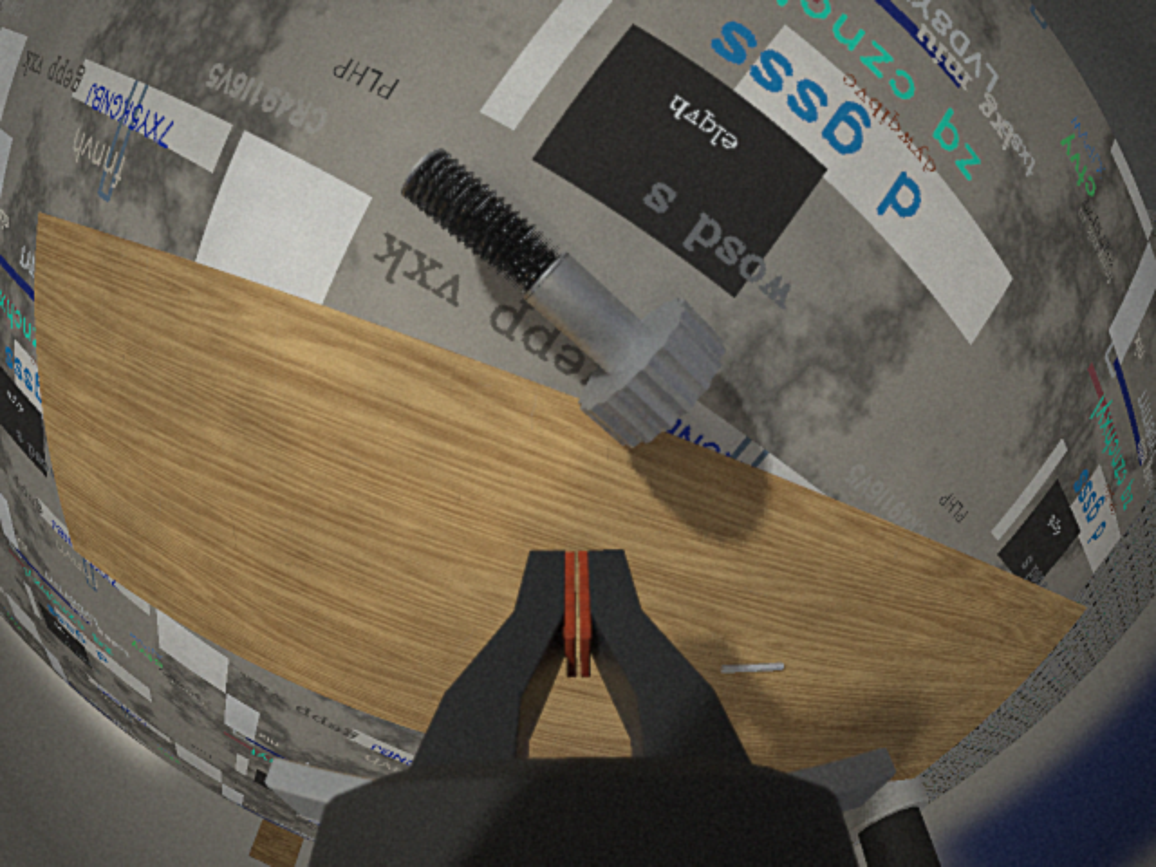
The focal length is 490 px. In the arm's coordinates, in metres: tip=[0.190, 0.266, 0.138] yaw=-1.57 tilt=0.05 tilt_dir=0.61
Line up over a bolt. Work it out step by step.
Bolt: at (580, 307)
Where the gripper would land: (579, 473)
Gap right in the image ≈ 0.001 m
Gap up in the image ≈ 0.058 m
Image right, in the arm's axes = (cos(yaw), sin(yaw)) = (cos(-1.57), sin(-1.57)) = (0.001, -1.000)
Image up, in the arm's axes = (-sin(yaw), cos(yaw)) = (1.000, 0.001)
Move = gap right × image right + gap up × image up = 0.001 × (0.001, -1.000) + 0.058 × (1.000, 0.001) = (0.058, -0.001) m
New position = tip + move = (0.190, 0.266) + (0.058, -0.001) = (0.248, 0.265) m
Length of the move = √(0.058² + (-0.001)²) = 0.058 m
Lined up to begin with (within 0.02 m)? 0.058 ≥ 0.02, so no
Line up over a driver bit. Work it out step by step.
Driver bit: at (752, 667)
Where the gripper would land: (579, 473)
Gap right in the image ≈ 0.078 m
Gap up in the image ≈ -0.101 m
Image right, in the arm's axes = (cos(yaw), sin(yaw)) = (cos(-1.57), sin(-1.57)) = (0.001, -1.000)
Image up, in the arm's axes = (-sin(yaw), cos(yaw)) = (1.000, 0.001)
Move = gap right × image right + gap up × image up = 0.078 × (0.001, -1.000) + (-0.101) × (1.000, 0.001) = (-0.101, -0.078) m
New position = tip + move = (0.190, 0.266) + (-0.101, -0.078) = (0.089, 0.188) m
Length of the move = √((-0.101)² + (-0.078)²) = 0.128 m
Lined up to begin with (within 0.02 m)? 0.128 ≥ 0.02, so no
